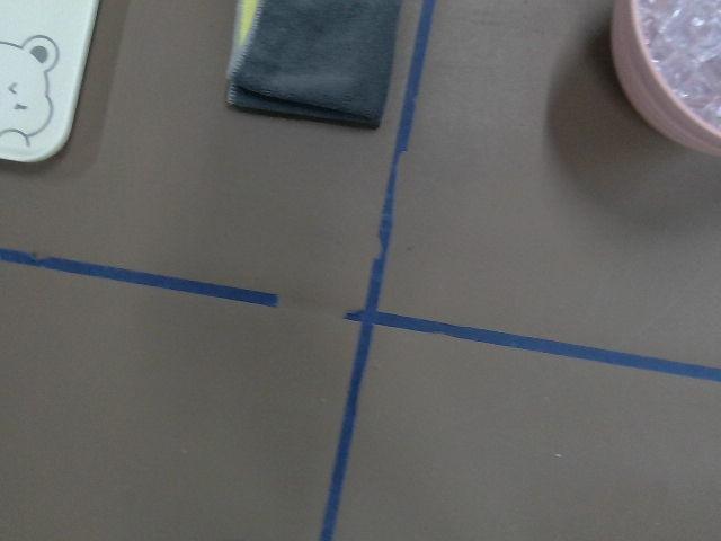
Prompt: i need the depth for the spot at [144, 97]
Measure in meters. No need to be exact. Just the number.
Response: 0.41

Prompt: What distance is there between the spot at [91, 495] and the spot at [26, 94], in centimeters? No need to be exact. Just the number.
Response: 32

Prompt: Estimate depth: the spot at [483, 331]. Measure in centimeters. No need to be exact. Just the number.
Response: 40

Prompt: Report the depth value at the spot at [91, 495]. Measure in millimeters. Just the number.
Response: 397

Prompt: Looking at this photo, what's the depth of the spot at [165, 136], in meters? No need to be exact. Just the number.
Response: 0.41

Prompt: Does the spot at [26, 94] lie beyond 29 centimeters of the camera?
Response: Yes

